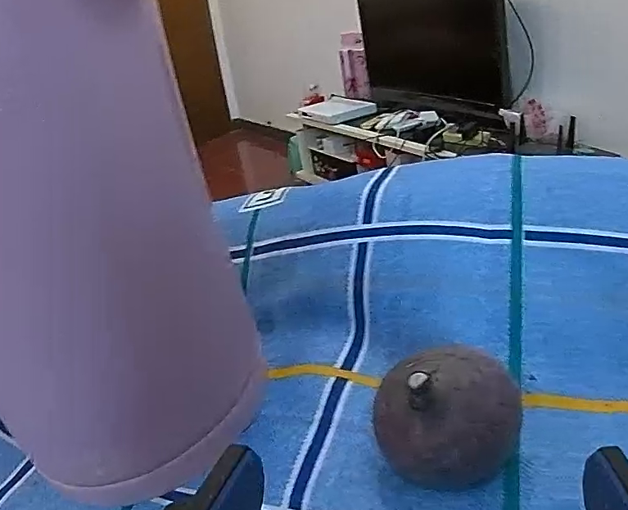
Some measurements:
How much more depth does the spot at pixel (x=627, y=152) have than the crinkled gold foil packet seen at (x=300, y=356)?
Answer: crinkled gold foil packet not found
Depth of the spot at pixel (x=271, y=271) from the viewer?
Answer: 11.2 in
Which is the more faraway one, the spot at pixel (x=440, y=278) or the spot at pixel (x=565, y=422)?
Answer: the spot at pixel (x=440, y=278)
